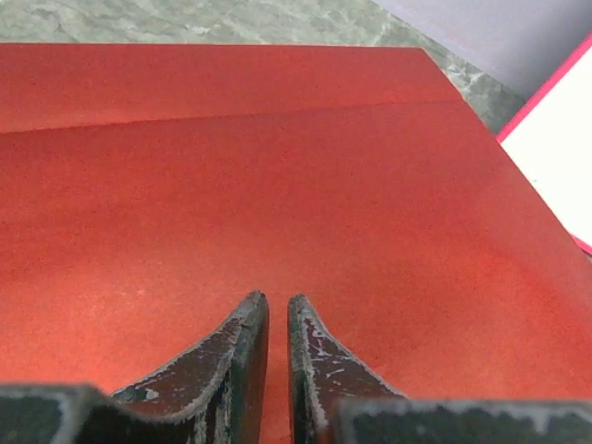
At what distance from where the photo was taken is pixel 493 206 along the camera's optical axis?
0.25 metres

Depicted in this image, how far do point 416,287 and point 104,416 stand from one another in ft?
0.59

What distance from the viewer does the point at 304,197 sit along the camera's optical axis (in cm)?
21.9

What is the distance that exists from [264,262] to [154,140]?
75mm

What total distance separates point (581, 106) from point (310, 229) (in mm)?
278

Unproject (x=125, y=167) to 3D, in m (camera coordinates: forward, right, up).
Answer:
(0.207, -0.069, 0.022)

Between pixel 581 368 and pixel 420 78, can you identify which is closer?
pixel 581 368

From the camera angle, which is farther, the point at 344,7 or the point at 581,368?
the point at 344,7

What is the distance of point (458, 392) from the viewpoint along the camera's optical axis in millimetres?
176

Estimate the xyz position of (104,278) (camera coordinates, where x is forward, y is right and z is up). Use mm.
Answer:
(174, -66, -19)

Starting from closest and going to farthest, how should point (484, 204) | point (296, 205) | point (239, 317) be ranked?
point (239, 317) < point (296, 205) < point (484, 204)

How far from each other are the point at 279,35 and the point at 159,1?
97 millimetres

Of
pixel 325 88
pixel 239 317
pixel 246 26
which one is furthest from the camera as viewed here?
pixel 246 26

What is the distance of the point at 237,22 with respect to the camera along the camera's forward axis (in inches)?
16.28

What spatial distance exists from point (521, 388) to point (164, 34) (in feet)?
1.12

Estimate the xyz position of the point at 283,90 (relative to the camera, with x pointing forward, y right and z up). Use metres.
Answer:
(0.266, -0.007, 0.068)

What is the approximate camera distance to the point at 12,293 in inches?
6.41

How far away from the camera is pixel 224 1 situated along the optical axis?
41.5cm

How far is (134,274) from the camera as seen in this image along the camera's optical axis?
177mm

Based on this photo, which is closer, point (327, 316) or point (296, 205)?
point (327, 316)

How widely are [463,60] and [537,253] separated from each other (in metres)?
0.32

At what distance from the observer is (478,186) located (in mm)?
254

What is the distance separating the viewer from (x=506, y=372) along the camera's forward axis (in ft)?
0.61
